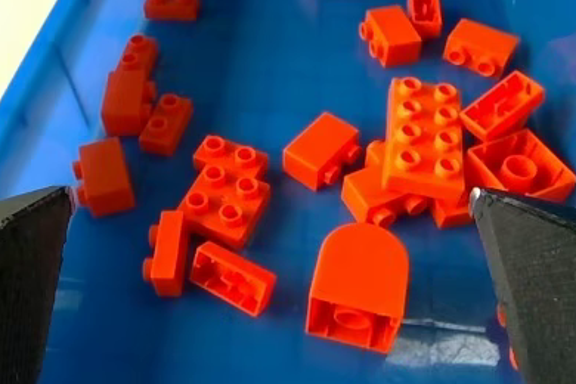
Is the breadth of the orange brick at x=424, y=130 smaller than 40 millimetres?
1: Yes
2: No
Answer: 1
